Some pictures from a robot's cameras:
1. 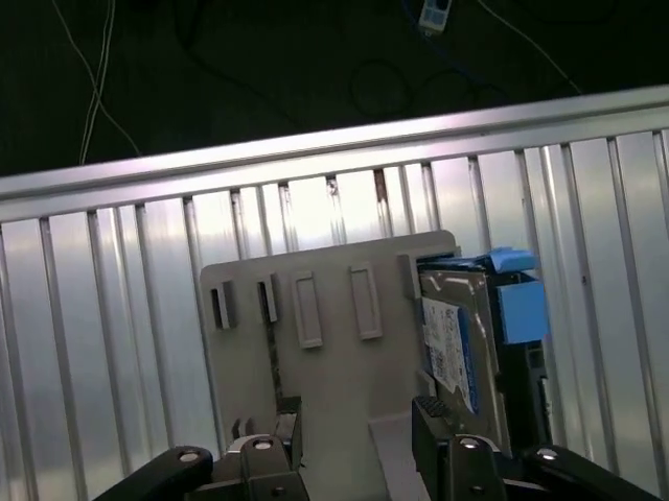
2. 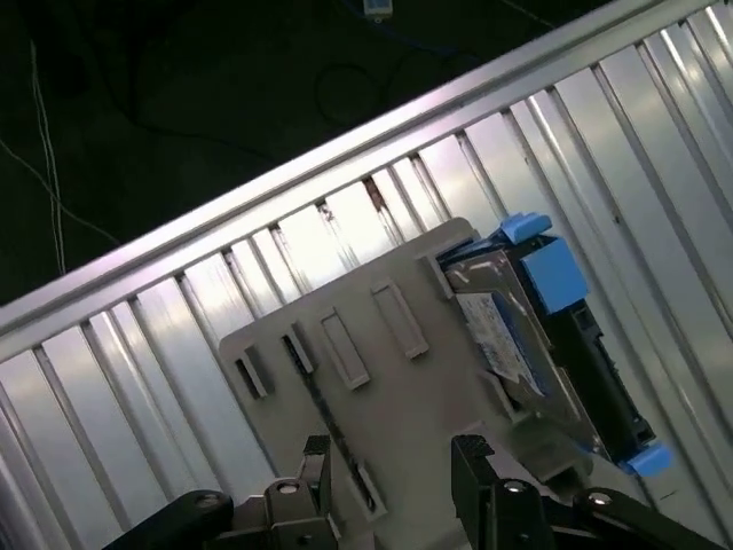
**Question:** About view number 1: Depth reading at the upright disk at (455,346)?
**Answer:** About 0.240 m

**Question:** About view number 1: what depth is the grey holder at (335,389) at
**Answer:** About 0.330 m

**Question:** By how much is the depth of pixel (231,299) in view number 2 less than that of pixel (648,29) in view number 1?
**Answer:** 0.834 m

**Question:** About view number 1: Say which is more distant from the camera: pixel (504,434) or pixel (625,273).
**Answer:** Pixel (625,273)

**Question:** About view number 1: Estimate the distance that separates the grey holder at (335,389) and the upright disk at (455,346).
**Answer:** About 0.126 m

